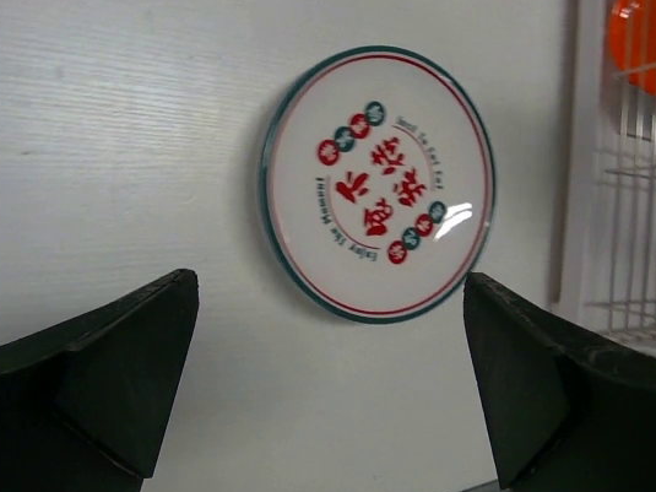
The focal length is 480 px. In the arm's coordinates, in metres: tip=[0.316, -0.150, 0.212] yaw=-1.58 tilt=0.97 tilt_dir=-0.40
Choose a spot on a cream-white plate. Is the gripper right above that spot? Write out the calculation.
Cream-white plate: pixel (377, 180)
Spot straight below the gripper: (194, 248)
Gap right in the image ~ 0.129 m
Gap up in the image ~ 0.049 m
Image right, in the arm's axes = (cos(yaw), sin(yaw)) = (cos(-1.58), sin(-1.58)) = (-0.009, -1.000)
Image up, in the arm's axes = (-sin(yaw), cos(yaw)) = (1.000, -0.009)
Move = gap right * image right + gap up * image up = 0.129 * (-0.009, -1.000) + 0.049 * (1.000, -0.009) = (0.048, -0.129) m
New position = tip + move = (0.316, -0.150) + (0.048, -0.129) = (0.364, -0.279) m
Length of the move = sqrt(0.048**2 + (-0.129)**2) = 0.138 m
Lined up (within 0.02 m)? 0.138 >= 0.02, so no
